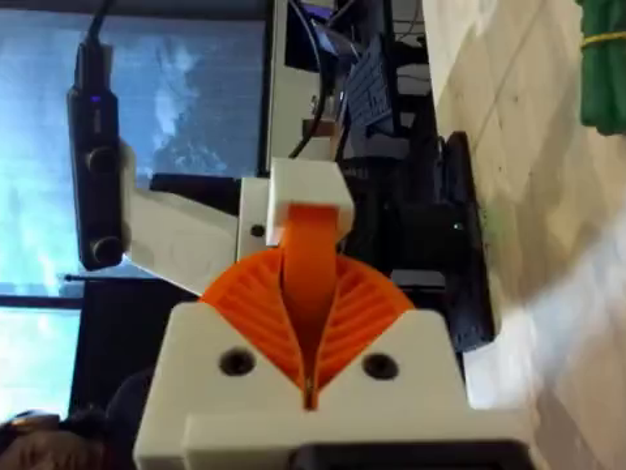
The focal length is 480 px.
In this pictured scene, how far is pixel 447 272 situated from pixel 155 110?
6.831ft

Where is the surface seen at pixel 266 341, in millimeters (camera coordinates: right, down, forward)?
(-12, 27, 120)

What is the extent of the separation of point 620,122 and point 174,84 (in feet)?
7.454

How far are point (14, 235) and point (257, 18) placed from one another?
152.1cm

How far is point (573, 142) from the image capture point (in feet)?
0.949

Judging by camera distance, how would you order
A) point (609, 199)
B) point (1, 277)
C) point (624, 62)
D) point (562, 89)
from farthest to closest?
point (1, 277), point (562, 89), point (609, 199), point (624, 62)

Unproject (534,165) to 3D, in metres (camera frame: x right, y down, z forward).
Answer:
(0.152, -0.048, 0.334)

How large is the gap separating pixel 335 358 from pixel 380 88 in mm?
727

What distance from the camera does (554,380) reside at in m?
0.304

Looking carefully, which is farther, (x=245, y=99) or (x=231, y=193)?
(x=245, y=99)

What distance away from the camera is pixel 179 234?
298 mm

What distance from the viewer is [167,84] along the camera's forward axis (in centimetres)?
224.5

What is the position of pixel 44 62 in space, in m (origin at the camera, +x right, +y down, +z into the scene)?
(-1.294, -0.836, 2.238)

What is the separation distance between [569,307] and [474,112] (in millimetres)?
210

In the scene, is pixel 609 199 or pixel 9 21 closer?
pixel 609 199

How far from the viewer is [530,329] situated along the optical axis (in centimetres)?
33.3

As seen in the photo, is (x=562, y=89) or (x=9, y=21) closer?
(x=562, y=89)

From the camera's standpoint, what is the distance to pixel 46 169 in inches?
84.49

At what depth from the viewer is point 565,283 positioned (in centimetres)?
29.5

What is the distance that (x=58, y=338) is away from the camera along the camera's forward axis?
2042 millimetres

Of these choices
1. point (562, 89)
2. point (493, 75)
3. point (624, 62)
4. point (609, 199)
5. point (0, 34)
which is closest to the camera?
point (624, 62)

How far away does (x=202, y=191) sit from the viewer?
34.0 centimetres

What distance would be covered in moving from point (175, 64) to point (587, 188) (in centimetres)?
229.2
